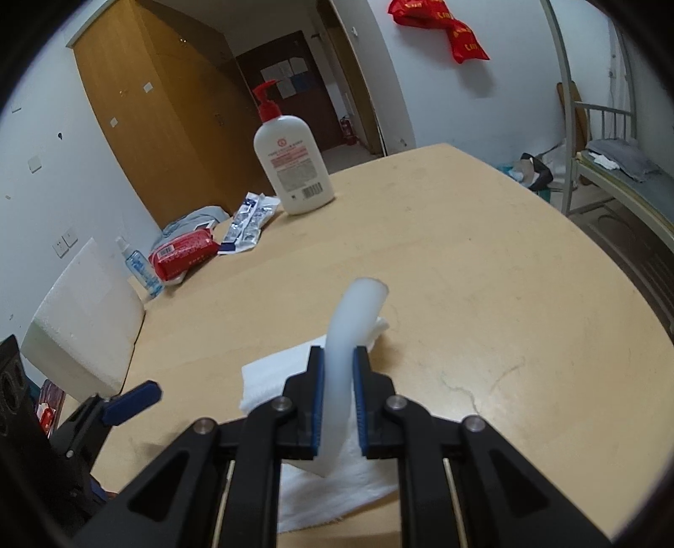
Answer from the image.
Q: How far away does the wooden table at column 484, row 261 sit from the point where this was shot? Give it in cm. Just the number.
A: 19.6
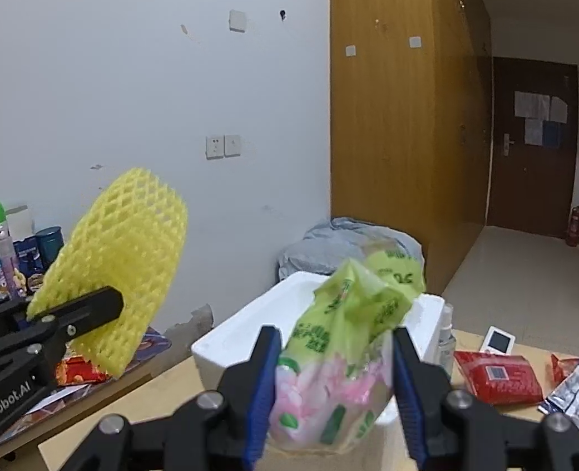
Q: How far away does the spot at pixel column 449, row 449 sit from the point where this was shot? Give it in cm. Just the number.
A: 5.6
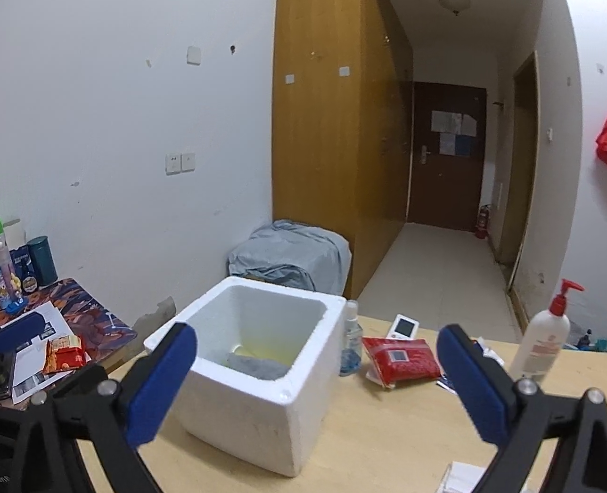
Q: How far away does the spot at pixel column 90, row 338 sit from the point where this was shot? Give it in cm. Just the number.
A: 46.5
